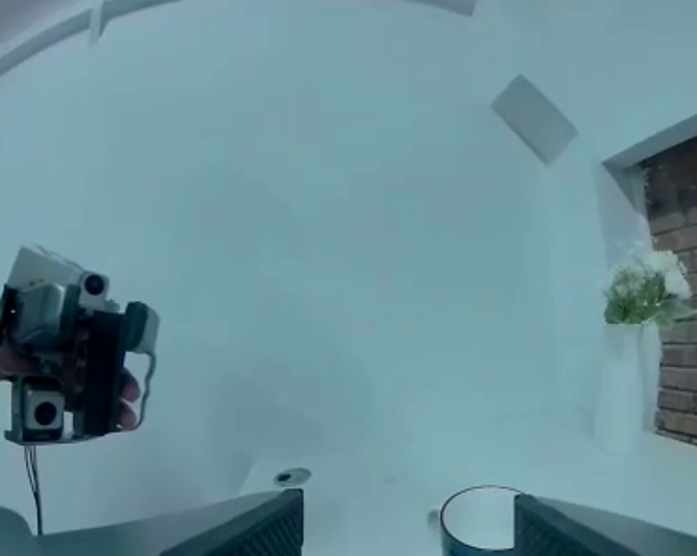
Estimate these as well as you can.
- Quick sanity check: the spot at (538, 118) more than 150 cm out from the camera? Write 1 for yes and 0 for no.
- 0
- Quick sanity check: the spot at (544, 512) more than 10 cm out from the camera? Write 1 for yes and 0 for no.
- 0
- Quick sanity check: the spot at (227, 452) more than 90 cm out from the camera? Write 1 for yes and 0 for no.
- 0
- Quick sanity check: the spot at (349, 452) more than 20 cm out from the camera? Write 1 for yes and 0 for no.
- 1
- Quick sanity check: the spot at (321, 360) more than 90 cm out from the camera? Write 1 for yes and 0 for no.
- 0
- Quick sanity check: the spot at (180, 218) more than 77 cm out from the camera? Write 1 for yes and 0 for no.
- 0
